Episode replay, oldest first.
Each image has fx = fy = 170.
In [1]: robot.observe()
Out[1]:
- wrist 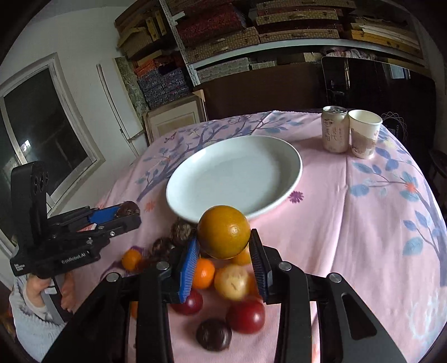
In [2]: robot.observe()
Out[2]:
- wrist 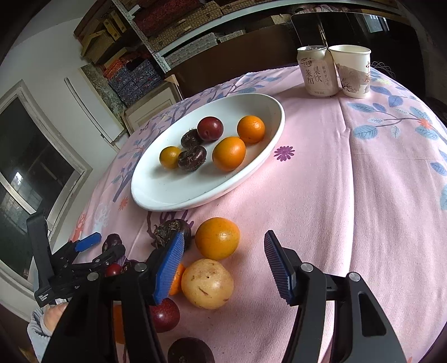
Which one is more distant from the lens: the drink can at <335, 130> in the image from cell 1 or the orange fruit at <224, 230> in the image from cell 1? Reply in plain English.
Of the drink can at <335, 130> in the image from cell 1 and the orange fruit at <224, 230> in the image from cell 1, the one sitting further away is the drink can.

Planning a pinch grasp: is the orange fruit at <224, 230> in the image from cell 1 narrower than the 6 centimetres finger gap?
Yes.

